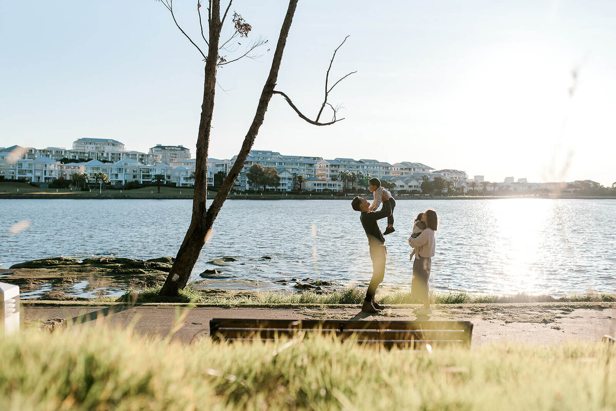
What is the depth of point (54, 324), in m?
6.281
